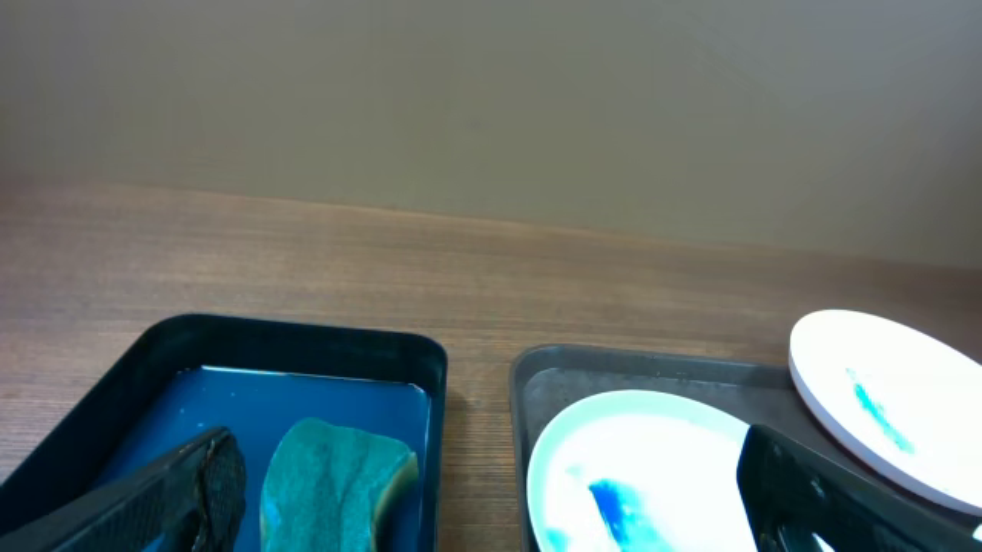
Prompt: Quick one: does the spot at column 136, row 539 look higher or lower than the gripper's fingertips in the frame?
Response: lower

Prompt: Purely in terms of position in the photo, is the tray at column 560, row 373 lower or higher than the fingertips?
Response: higher

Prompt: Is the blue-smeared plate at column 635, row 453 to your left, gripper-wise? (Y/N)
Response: N

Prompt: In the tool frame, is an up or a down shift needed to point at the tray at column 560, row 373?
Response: down

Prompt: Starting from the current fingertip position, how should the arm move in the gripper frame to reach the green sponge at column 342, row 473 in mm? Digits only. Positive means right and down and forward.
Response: (-74, 125, 109)

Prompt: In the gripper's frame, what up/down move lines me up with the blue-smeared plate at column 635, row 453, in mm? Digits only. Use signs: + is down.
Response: 170

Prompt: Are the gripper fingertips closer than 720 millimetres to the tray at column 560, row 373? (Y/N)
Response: Y

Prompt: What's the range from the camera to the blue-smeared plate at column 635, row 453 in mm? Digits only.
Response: 320

